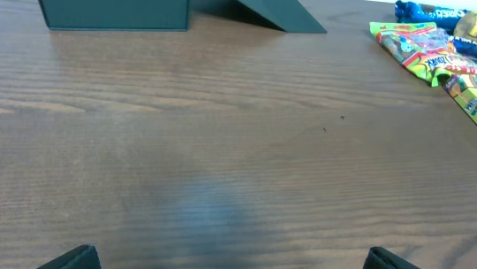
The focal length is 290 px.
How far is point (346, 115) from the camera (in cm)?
34.9
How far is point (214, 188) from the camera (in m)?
0.252
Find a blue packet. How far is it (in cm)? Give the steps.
Pixel: (414, 12)
Edges: (395, 12), (457, 22)
Span in pixels = sqrt((457 - 395)**2 + (22 - 12)**2) = 63 px
Real span ~ 12.5 cm
Depth = focal length * real span / span in pixels = 290 * 12.5 / 63 = 57.5 cm
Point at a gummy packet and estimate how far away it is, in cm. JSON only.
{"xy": [414, 41], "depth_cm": 46.9}
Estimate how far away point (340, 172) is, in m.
0.288
